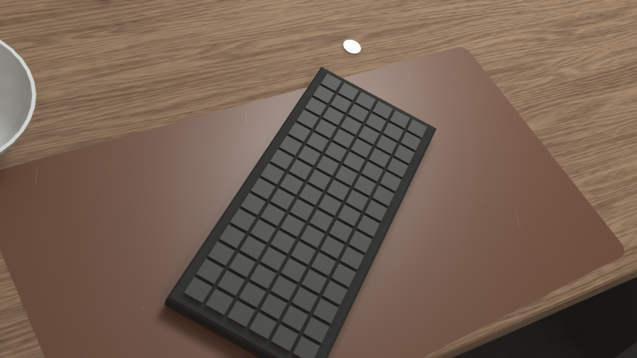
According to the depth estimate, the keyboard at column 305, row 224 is 67.7 cm from the camera.
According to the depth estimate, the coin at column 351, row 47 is 83.6 cm from the camera.
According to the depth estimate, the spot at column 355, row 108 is 76.6 cm from the camera.
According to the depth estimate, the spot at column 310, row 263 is 65.6 cm from the camera.
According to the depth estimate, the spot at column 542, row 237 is 76.0 cm from the camera.
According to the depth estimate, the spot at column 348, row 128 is 74.9 cm from the camera.
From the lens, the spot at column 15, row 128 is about 64.4 cm away.
